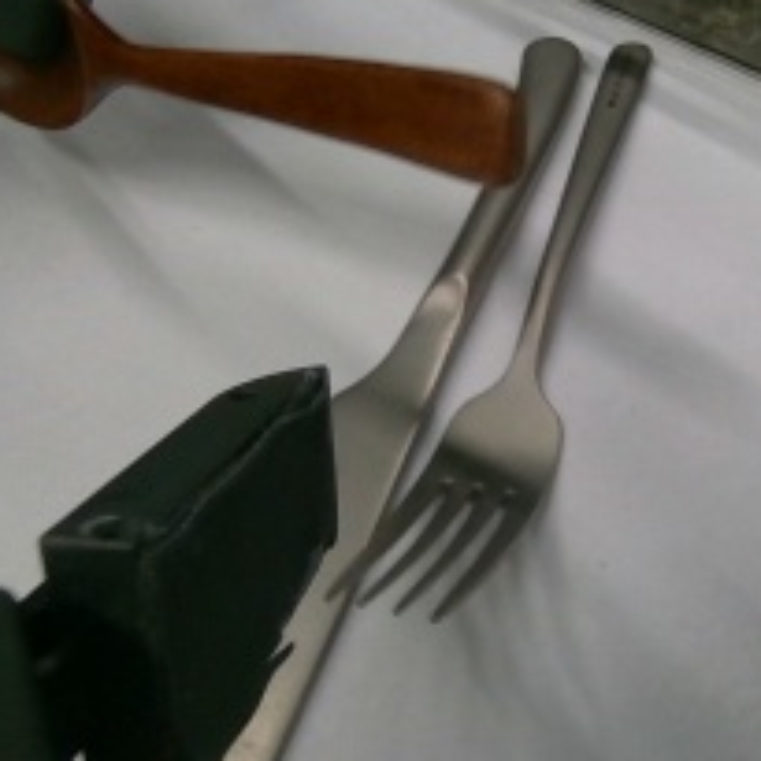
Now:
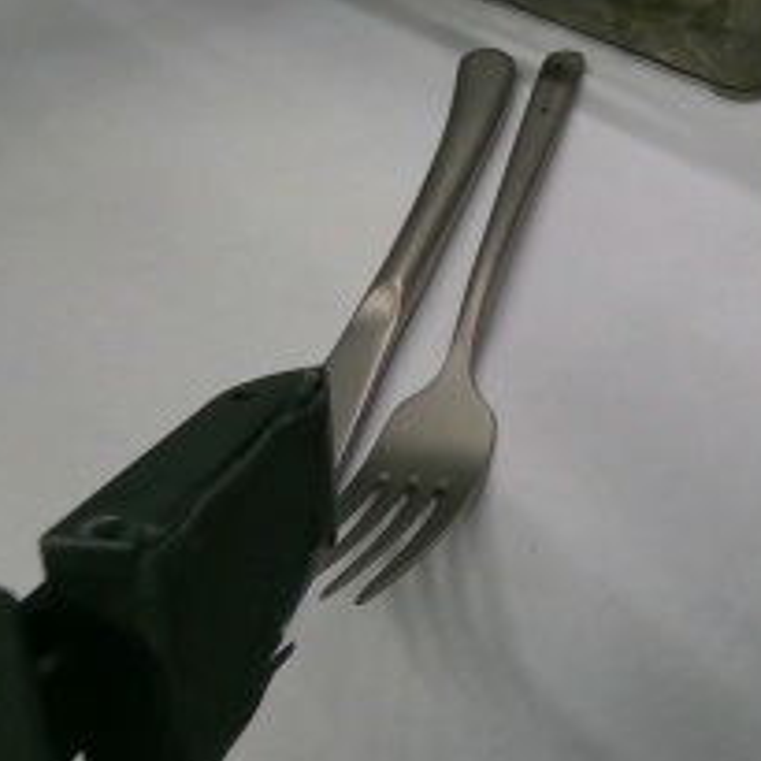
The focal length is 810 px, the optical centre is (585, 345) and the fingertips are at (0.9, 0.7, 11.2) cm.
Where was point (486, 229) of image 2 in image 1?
[553, 225]
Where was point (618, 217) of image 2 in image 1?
[688, 218]
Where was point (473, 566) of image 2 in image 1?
[539, 579]
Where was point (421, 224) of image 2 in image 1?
[485, 218]
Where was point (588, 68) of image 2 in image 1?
[655, 62]
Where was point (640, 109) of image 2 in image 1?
[710, 106]
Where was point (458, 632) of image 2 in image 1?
[524, 649]
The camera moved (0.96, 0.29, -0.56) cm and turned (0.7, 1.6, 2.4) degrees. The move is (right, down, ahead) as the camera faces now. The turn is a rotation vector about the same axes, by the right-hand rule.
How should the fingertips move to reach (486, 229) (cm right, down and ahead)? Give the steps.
Match in image 1: (553, 225)
Lens distortion: small
Corrected for the turn = (553, 225) rotated by (-0.7, -1.6, -2.4) degrees = (526, 237)
Shift in x = 526 - 486 = 40 px
Pixels from centre = 526 - 585 = -59 px
Depth = (focal length * move right - pixels from centre * move ahead) / shift = (810 * 0.96 - (-59) * (-0.56)) / 40 = (777.6 - 33.04) / 40 = 744.56 / 40 = 18.6 cm
Right of the camera = (x - centre x) * depth / focal length = (486 - 585) * 18.6 / 810 = -2.3 cm
Down from the camera = (y - centre y) * depth / focal length = (229 - 345) * 18.6 / 810 = -2.7 cm
From the fingertips = (right, down, depth) - fingertips = (-2.3, -2.7, 18.6) - (0.9, 0.7, 11.2) = (-3.2, -3.4, 7.4) cm
Between the fingers? no
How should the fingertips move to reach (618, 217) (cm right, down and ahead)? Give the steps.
Match in image 1: (688, 218)
Lens distortion: small
Corrected for the turn = (688, 218) rotated by (-0.7, -1.6, -2.4) degrees = (660, 225)
Shift in x = 660 - 618 = 42 px
Pixels from centre = 660 - 585 = 75 px
Depth = (focal length * move right - pixels from centre * move ahead) / shift = (810 * 0.96 - 75 * (-0.56)) / 42 = (777.6 - (-42)) / 42 = 819.6 / 42 = 19.5 cm
Right of the camera = (x - centre x) * depth / focal length = (618 - 585) * 19.5 / 810 = 0.8 cm
Down from the camera = (y - centre y) * depth / focal length = (217 - 345) * 19.5 / 810 = -3.1 cm
From the fingertips = (right, down, depth) - fingertips = (0.8, -3.1, 19.5) - (0.9, 0.7, 11.2) = (-0.1, -3.8, 8.3) cm
Between the fingers? no
